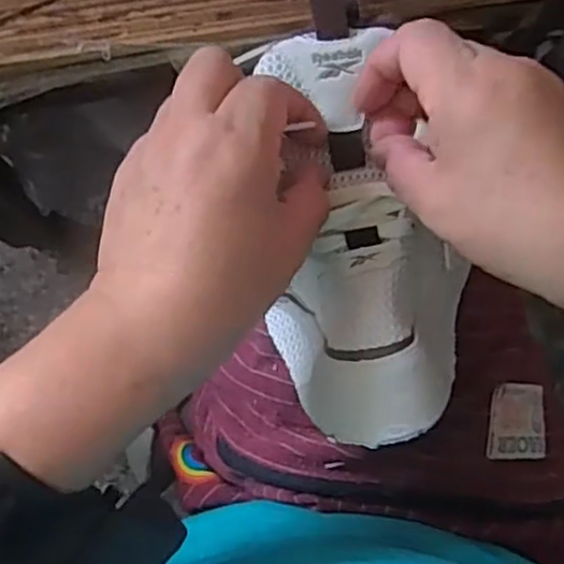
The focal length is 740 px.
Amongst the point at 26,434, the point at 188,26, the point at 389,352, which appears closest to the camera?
the point at 26,434

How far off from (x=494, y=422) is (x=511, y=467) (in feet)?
0.09

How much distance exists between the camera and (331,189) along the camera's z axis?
0.34 metres

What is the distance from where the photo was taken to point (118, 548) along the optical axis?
0.925ft

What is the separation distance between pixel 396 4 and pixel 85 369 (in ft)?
0.80

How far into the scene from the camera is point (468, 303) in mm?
388

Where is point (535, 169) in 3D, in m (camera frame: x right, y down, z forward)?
(0.089, -0.040, 0.259)

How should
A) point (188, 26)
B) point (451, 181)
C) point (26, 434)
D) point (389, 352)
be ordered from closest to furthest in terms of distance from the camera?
point (26, 434), point (451, 181), point (389, 352), point (188, 26)

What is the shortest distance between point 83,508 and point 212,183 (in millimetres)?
127

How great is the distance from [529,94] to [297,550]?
219 mm

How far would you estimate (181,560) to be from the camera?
0.36 m

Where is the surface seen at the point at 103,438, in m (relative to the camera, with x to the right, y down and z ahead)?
(-0.063, 0.055, 0.262)

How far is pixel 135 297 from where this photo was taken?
0.27 meters

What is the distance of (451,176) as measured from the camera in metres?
0.28

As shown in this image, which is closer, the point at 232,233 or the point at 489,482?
the point at 232,233

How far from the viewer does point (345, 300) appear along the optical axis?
0.33m

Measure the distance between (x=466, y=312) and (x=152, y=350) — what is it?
7.59 inches

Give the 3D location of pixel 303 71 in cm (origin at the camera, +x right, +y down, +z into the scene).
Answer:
(1.0, -9.6, 34.0)

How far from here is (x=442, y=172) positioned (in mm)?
286

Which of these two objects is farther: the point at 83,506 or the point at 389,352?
the point at 389,352

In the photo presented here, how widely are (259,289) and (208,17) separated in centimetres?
16.4

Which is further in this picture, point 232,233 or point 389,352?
point 389,352

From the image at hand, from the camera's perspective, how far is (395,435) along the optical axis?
12.12 inches
